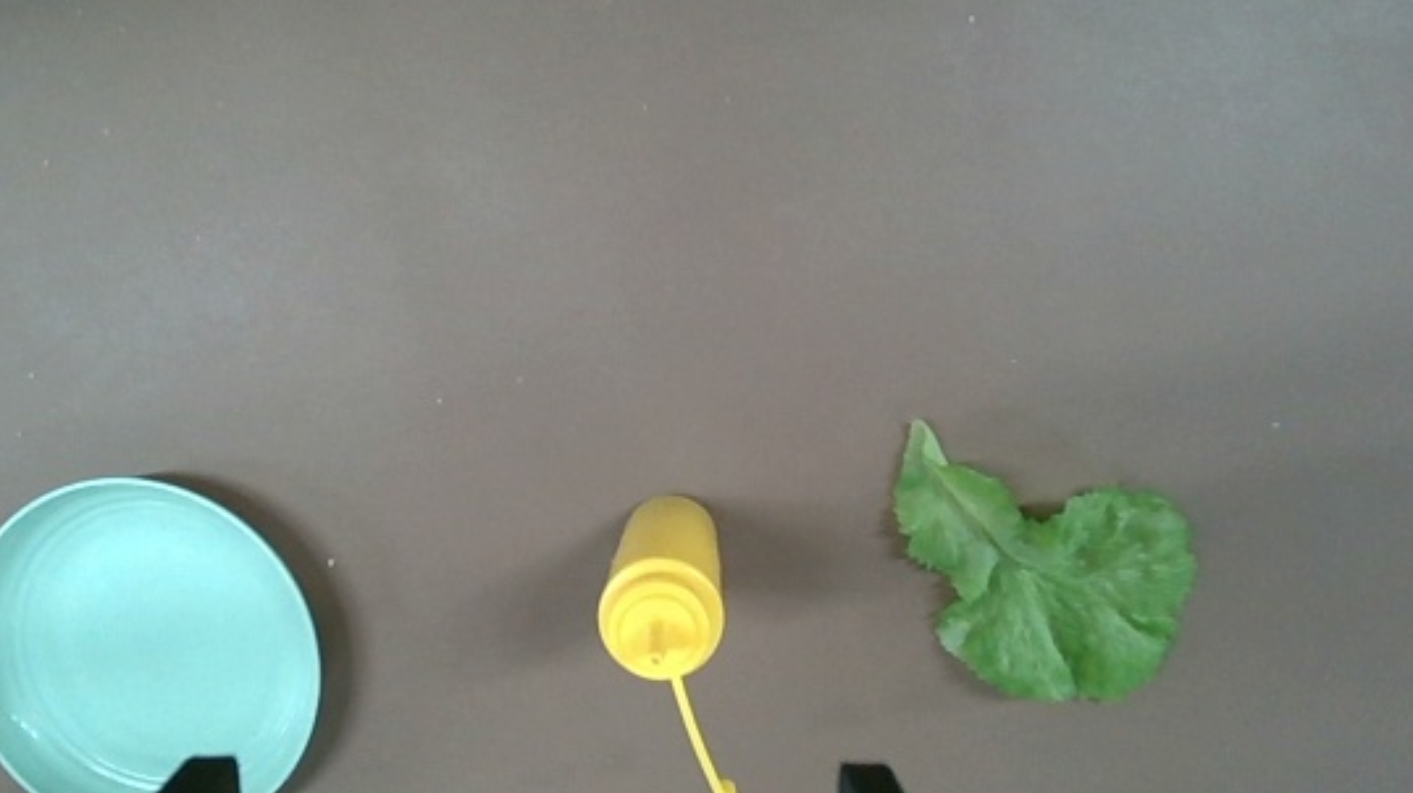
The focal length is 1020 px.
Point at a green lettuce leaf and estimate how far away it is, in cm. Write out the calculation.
Pixel: (1067, 610)
Opposite edges: (907, 541), (1176, 622)
Size in the image = √((1176 − 907)² + (622 − 541)²) = 281 px
True size ≈ 14.0 cm
Distance from the camera = focal length × true size / size in the image = 1020 × 14.0 / 281 = 50.8 cm
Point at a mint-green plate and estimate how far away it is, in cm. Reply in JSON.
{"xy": [132, 636], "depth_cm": 54.9}
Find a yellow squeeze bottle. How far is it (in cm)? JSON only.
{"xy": [665, 607], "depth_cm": 37.2}
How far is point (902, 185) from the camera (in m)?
0.490
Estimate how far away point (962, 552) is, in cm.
50.3
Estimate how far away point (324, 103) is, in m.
0.510
